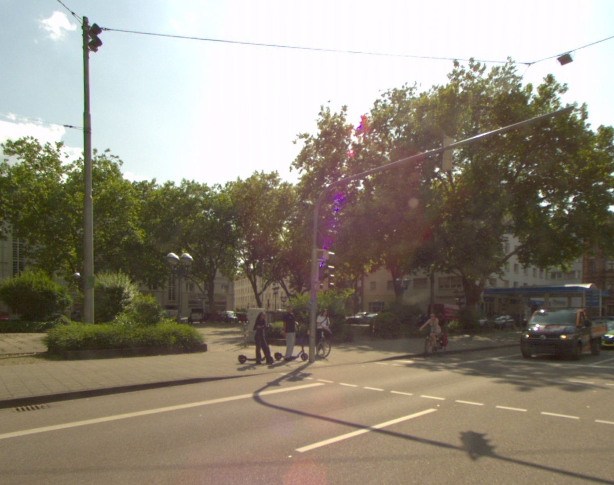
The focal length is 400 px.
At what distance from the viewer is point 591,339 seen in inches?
579

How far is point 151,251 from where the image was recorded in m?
47.3

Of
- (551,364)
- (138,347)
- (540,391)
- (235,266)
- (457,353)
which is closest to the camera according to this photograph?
(540,391)

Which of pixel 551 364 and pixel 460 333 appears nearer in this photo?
pixel 551 364

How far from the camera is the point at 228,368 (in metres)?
11.5

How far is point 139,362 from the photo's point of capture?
11.7 metres

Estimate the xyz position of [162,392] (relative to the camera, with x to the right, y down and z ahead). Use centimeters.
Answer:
(-316, 326, 829)

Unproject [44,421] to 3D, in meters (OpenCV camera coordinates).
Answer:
(-4.33, 2.92, 6.17)

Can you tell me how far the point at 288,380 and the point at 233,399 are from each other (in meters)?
2.44

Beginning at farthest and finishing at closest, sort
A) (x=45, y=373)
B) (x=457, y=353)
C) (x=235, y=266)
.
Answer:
1. (x=235, y=266)
2. (x=457, y=353)
3. (x=45, y=373)

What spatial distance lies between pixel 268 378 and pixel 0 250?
5849cm

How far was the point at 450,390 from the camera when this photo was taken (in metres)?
8.59

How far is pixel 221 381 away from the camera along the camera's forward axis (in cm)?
935

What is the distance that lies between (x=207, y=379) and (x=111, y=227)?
38816 mm

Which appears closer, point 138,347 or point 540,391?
point 540,391

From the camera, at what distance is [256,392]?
8372mm

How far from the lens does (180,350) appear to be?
13499mm

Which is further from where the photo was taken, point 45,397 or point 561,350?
point 561,350

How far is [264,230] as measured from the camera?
51799 millimetres

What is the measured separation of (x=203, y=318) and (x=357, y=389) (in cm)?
4683

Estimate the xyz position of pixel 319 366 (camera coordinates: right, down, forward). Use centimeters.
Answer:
(42, 394, 1229)

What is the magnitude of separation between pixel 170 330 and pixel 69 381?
17.5 feet

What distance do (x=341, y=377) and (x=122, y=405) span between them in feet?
18.2
